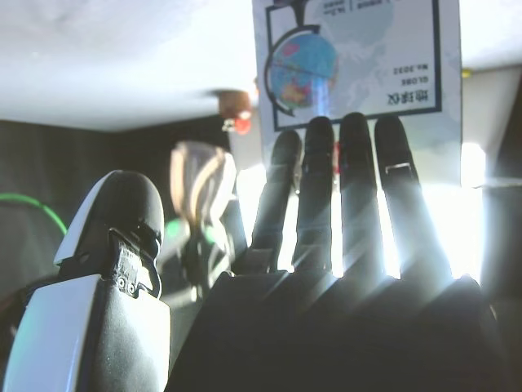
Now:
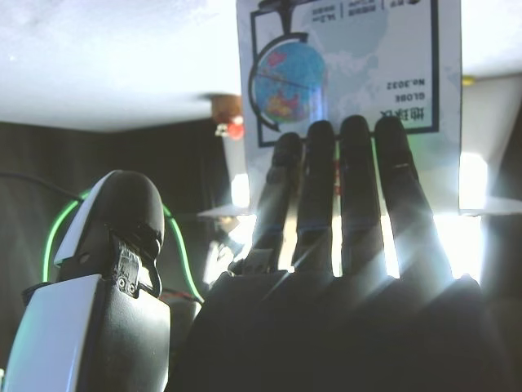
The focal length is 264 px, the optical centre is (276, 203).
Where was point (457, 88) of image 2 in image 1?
[457, 72]
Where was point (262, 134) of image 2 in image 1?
[277, 119]
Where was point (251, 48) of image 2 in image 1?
[267, 40]
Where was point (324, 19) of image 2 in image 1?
[334, 12]
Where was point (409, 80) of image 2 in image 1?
[413, 65]
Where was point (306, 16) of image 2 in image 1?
[318, 10]
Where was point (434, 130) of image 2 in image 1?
[437, 110]
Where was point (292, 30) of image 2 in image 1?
[305, 23]
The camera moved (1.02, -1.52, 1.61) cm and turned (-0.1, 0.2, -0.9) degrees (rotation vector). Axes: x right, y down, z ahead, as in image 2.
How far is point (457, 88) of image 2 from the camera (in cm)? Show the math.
Same point in image 1: (457, 72)
Lens distortion: small
With the camera's turn undone = (457, 72) rotated by (0.1, -0.2, 0.9) degrees = (458, 75)
Disparity in y = 75 − 88 = -13 px
Pixels from centre = 75 − 203 = -128 px
Depth = (focal length × move down − pixels from centre × move ahead) ÷ disparity = (264 × (-1.52) − (-128) × 1.61) ÷ (-13) = (-401.28 − (-206.08)) ÷ (-13) = -195.2 ÷ (-13) = 15.0 cm
